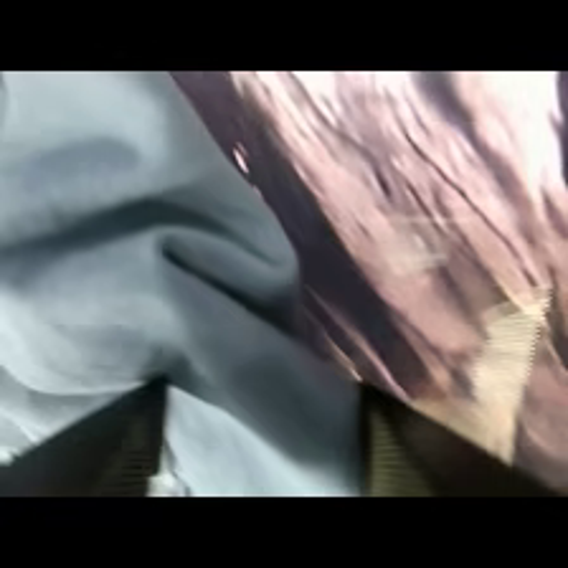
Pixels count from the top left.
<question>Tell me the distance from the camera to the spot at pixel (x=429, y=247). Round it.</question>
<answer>5 inches.</answer>
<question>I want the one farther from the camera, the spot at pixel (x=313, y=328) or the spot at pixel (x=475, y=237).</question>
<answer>The spot at pixel (x=313, y=328).</answer>
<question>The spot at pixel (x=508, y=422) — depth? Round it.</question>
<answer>7 inches.</answer>
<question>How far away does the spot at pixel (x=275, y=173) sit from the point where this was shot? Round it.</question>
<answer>6 inches.</answer>
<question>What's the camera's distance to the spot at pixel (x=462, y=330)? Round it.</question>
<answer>6 inches.</answer>
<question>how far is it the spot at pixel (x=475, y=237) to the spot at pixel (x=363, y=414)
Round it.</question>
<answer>2 inches.</answer>
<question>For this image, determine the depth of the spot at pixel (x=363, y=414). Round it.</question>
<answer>6 inches.</answer>
